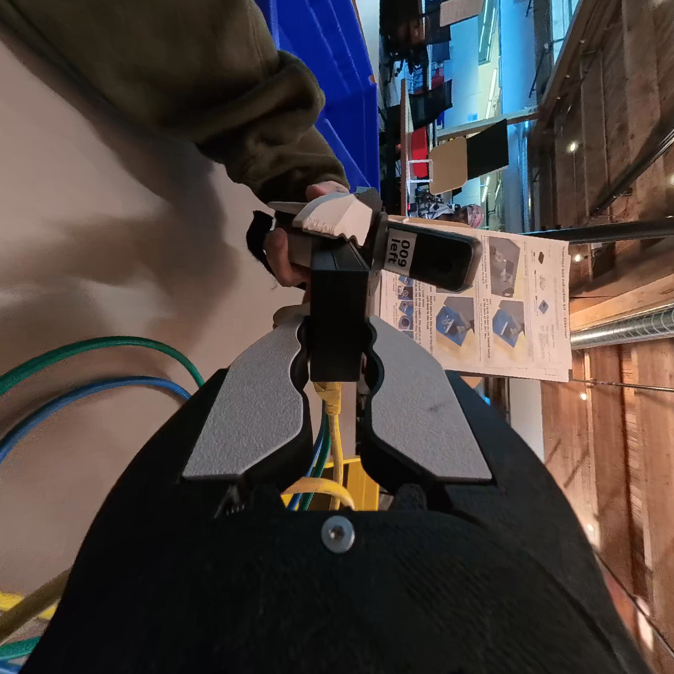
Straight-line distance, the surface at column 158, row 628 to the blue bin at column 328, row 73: 66.9 cm.
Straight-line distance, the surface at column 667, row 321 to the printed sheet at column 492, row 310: 309.0 cm.
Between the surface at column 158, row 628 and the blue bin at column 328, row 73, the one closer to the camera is the surface at column 158, row 628.
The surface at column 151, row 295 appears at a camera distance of 22.7 cm.
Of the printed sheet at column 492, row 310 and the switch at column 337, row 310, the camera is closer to the switch.
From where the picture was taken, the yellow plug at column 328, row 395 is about 14.4 cm away.
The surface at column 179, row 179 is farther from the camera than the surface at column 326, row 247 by 11.1 cm.
